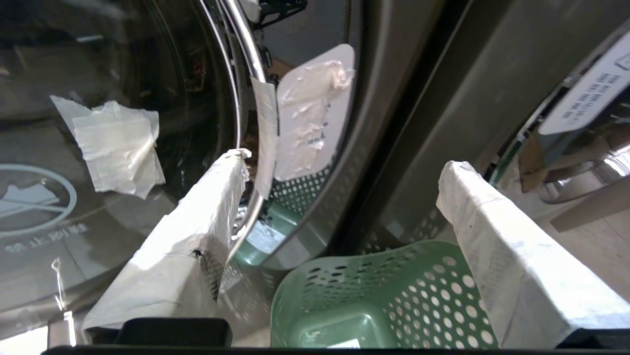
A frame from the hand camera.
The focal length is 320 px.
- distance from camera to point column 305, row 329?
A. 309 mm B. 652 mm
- B
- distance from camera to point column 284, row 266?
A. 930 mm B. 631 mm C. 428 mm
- C
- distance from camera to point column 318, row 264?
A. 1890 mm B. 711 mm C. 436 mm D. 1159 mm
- C
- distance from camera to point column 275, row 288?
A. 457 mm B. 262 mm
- A
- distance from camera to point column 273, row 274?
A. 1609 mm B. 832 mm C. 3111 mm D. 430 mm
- D
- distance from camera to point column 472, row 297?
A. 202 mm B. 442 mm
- B
